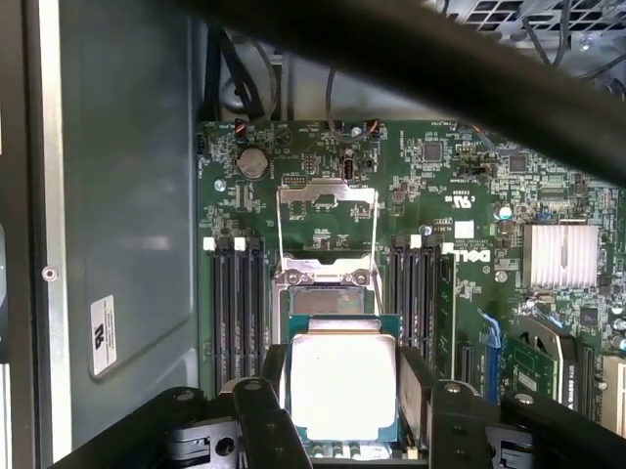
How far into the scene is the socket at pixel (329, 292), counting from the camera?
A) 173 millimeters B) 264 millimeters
B

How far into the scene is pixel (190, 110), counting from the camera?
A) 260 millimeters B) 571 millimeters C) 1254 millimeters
A

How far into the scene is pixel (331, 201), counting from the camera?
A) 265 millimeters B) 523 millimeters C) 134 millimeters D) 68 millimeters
A

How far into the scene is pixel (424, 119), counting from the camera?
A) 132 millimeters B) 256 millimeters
B

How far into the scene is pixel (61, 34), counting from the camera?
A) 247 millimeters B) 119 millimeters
B

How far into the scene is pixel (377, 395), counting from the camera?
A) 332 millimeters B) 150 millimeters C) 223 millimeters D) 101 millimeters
B

